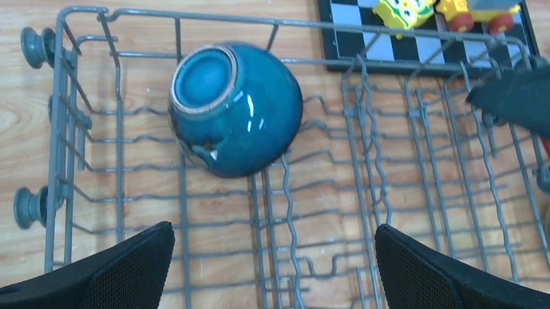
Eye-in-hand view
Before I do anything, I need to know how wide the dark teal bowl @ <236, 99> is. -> 108 mm.
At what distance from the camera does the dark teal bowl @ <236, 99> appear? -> 258 mm.
